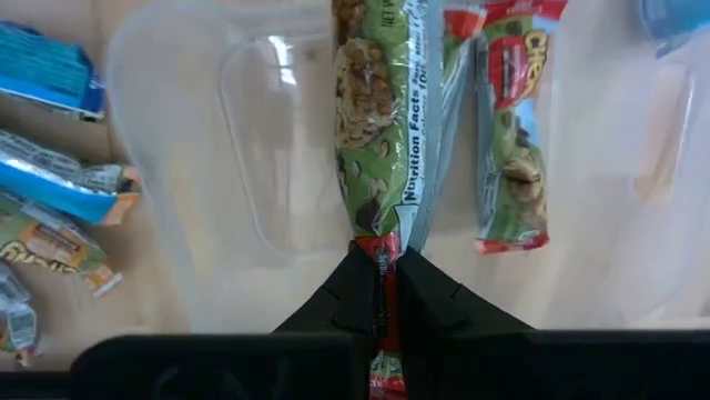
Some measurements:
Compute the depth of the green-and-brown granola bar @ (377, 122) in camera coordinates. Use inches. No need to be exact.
4 in
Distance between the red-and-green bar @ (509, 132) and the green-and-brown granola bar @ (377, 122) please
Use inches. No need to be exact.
4 in
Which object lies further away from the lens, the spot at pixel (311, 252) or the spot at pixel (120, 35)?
the spot at pixel (311, 252)
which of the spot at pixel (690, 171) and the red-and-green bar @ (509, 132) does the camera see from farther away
the spot at pixel (690, 171)
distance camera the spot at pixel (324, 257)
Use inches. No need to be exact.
9 in
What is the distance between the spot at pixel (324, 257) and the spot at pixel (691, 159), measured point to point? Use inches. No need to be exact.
9 in
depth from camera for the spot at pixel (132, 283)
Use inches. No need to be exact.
9 in
